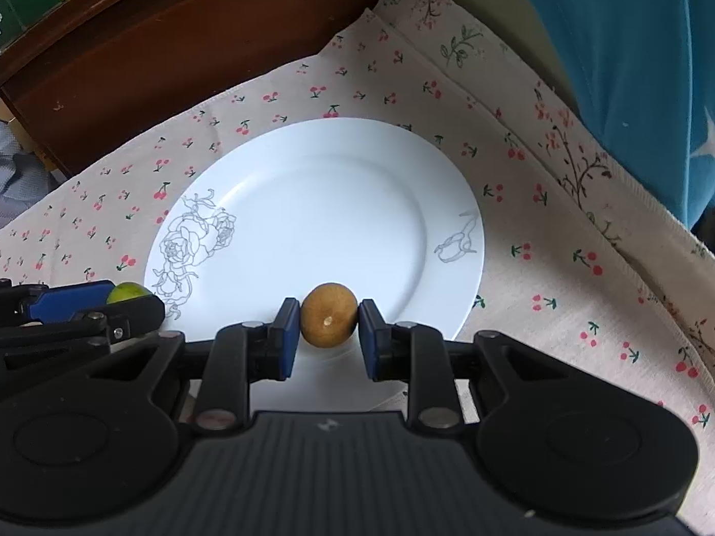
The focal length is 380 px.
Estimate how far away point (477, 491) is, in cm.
3.9
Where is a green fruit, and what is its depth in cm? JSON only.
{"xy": [126, 290], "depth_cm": 17.9}
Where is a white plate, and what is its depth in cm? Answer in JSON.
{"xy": [361, 205], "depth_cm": 23.2}
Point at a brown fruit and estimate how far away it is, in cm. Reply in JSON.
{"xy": [330, 307], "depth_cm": 14.0}
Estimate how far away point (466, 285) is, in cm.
17.3
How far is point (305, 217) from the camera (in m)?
0.238
